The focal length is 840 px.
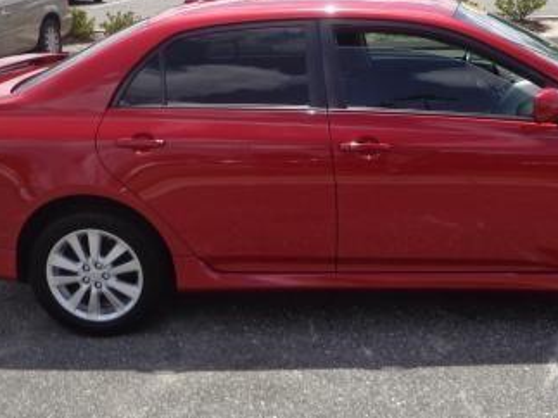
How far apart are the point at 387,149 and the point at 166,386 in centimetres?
136

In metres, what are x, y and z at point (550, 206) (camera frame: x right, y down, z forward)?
(1.17, -0.01, 3.53)

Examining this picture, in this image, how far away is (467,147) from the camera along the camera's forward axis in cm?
352

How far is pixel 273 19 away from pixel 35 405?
1.91 metres

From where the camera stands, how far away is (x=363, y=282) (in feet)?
12.5

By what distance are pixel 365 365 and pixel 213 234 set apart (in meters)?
0.90

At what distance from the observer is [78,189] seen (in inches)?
151

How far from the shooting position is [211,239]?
3.86m

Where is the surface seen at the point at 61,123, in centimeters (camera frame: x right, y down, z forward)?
(-97, -39, 388)

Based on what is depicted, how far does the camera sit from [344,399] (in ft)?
11.2

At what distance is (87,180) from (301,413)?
1.39 metres

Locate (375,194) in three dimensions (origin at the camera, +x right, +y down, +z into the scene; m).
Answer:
(0.42, -0.06, 3.63)

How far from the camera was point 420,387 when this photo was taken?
3452 mm

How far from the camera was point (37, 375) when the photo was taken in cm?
383

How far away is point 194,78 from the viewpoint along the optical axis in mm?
3832

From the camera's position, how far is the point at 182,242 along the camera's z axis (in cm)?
390

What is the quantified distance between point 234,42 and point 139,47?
436mm

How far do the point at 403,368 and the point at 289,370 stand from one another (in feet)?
1.61
